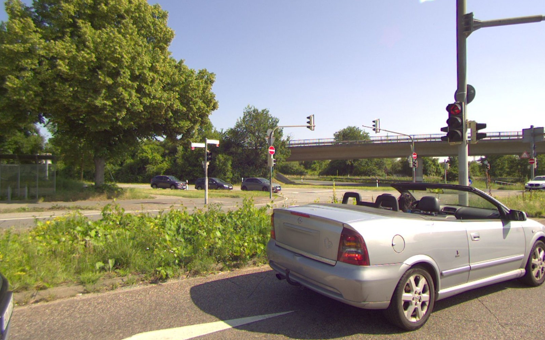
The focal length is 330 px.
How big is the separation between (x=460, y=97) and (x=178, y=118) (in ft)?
49.6

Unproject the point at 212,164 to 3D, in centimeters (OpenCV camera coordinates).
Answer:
(-901, -84, 4966)

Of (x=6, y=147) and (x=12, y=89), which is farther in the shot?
(x=6, y=147)

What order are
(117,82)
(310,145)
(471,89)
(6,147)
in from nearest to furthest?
(471,89)
(117,82)
(6,147)
(310,145)

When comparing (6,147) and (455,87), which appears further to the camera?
(6,147)

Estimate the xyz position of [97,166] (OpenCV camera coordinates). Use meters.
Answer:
(-11.71, -0.22, 21.61)

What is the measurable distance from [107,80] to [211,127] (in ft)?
127

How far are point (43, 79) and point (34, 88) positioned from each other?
2.12 feet

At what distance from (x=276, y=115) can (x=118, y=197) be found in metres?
35.4

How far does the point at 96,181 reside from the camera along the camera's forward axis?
21.6m

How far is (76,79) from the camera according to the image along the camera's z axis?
17.3 meters

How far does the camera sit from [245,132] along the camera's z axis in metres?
49.4

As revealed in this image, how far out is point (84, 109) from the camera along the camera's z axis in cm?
1769

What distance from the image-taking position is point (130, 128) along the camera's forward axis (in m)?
21.6

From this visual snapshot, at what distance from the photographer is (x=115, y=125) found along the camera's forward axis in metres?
21.5

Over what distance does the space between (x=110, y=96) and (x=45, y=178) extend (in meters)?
12.3

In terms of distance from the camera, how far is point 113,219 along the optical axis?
620 centimetres

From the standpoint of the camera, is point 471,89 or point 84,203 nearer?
point 471,89

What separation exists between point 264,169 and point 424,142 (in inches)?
1046

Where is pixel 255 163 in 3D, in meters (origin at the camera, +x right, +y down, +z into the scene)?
(-2.79, -1.00, 54.23)

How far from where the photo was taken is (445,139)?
34.0 ft

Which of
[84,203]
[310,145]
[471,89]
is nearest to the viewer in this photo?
[471,89]

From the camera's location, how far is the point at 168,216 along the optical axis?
5.83 metres
